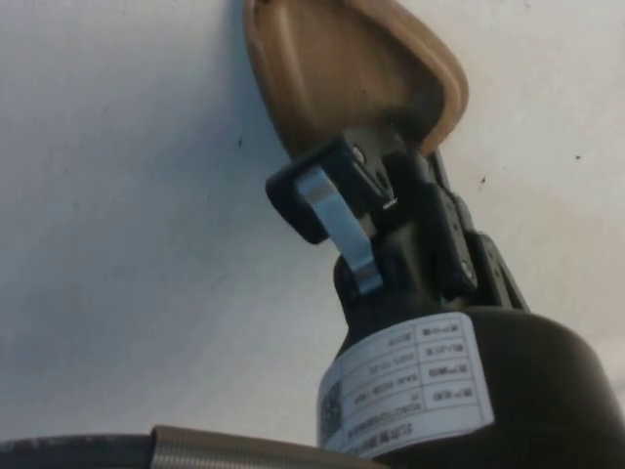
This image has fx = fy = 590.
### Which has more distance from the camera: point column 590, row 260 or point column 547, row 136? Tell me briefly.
point column 590, row 260

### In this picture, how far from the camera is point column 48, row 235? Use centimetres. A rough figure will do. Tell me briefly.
It's 28 cm away.

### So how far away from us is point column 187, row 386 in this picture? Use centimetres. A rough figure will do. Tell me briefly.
Estimated at 36 cm.

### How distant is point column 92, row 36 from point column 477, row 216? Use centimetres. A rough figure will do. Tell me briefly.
My estimate is 20 cm.

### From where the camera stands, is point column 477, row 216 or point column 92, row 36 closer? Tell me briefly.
That's point column 92, row 36.

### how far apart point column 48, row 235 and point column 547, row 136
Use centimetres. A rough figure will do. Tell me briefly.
Just about 25 cm.

